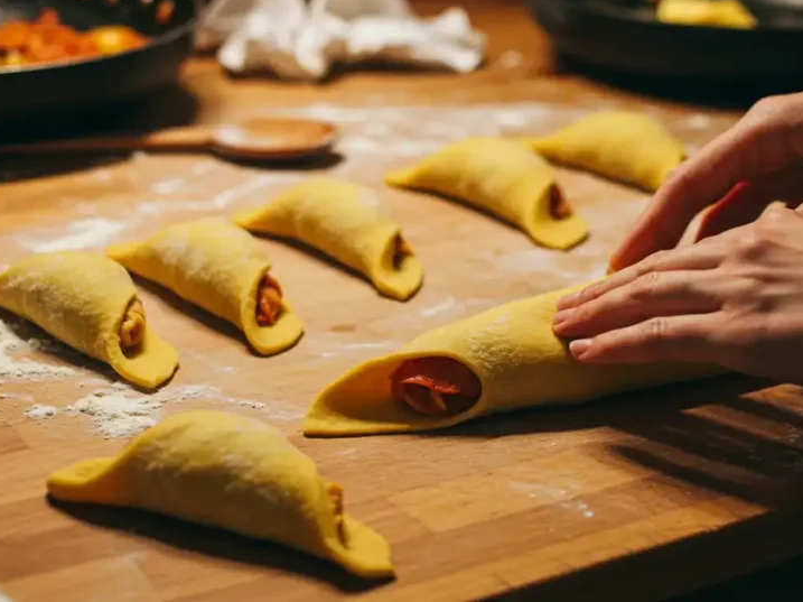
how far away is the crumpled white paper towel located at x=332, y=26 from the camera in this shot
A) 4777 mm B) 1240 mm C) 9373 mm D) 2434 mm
B
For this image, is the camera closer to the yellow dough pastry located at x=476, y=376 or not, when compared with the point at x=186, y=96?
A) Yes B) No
A
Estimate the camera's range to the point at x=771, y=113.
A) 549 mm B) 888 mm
B
